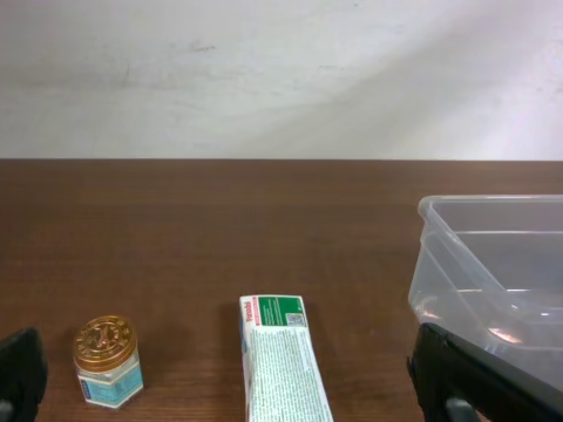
To get the container @ (544, 238) over to the jar @ (107, 359), would it have to go right or left in the image? left
Which way does the container @ (544, 238) have to go in the picture to reach the jar @ (107, 359)? Up or down? down
Is a 6 inches forward movement of the gripper going to undershoot the jar @ (107, 359) with the fingertips? True or false? false
